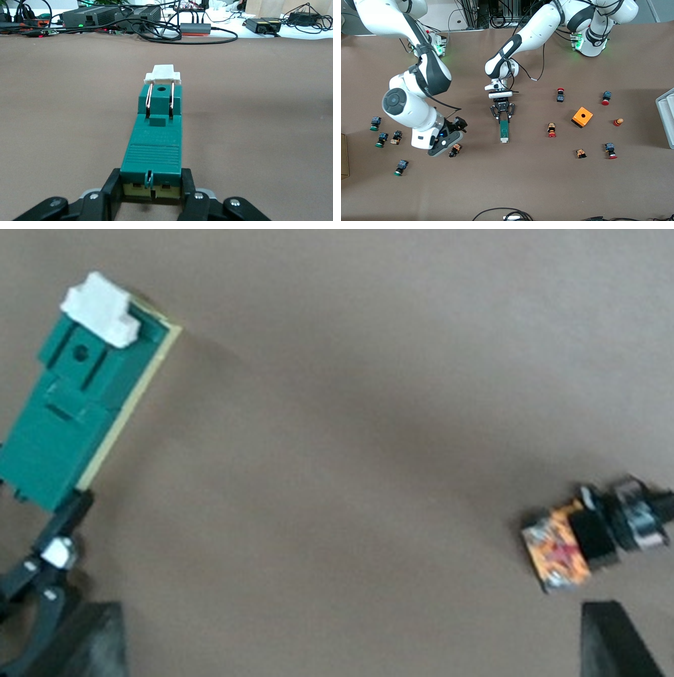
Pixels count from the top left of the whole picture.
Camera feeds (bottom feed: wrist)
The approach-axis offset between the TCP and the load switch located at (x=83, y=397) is 249 millimeters.
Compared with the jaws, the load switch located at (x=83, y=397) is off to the left.
